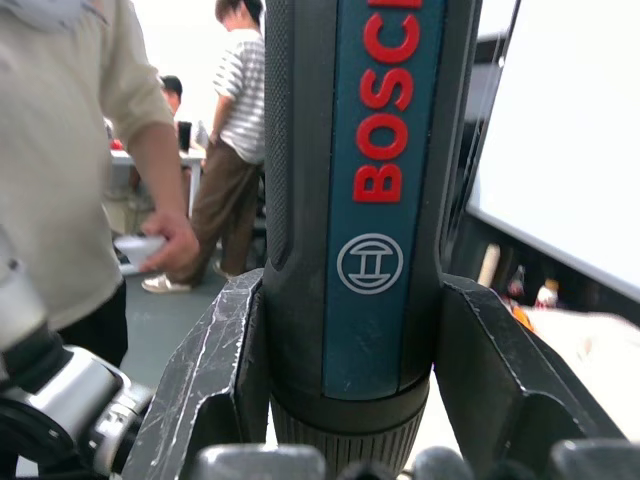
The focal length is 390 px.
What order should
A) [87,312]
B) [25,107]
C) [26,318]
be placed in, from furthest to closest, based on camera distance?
[87,312], [25,107], [26,318]

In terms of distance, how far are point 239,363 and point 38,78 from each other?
1.901 ft

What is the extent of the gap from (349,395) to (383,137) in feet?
0.168

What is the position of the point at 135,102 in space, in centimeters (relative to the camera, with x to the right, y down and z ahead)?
(-31.8, -22.7, 66.1)

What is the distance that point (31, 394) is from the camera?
262 mm

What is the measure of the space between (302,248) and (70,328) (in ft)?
2.373

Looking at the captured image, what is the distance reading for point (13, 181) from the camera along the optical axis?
18.68 inches

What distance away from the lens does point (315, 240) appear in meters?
0.068

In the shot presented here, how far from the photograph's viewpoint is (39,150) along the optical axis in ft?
1.622

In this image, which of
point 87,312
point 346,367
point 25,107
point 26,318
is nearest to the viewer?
point 346,367

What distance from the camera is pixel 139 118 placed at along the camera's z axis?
66.7cm

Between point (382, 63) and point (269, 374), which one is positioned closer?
point (382, 63)

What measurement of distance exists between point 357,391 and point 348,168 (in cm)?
4.5

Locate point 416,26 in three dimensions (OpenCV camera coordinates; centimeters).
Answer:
(1.4, -3.2, 5.9)

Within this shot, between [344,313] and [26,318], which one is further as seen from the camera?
[26,318]

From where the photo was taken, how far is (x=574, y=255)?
101.3cm

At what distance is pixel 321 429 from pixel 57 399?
0.868ft

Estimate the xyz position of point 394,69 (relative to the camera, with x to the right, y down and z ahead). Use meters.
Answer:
(0.011, -0.026, 0.061)

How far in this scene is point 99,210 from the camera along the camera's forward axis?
63.5cm

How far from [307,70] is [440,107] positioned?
0.022 metres

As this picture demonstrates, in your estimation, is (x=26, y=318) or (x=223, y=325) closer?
(x=223, y=325)

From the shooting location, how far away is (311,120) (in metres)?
0.063

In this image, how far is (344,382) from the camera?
3.11 inches
